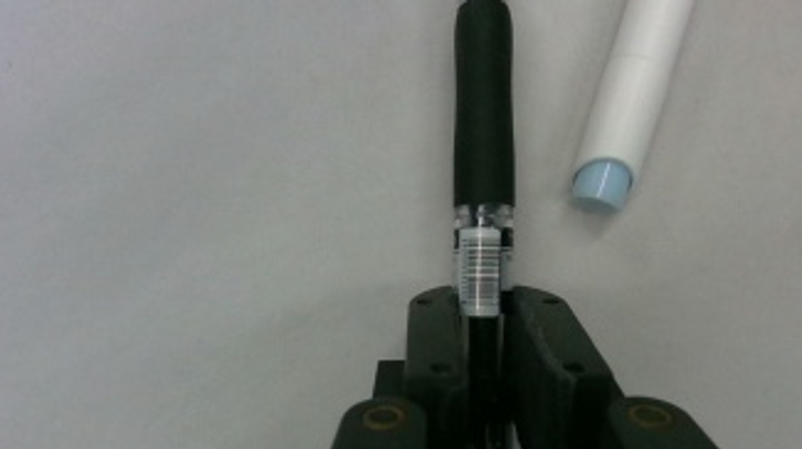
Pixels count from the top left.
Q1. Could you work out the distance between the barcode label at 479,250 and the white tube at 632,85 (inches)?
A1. 2 in

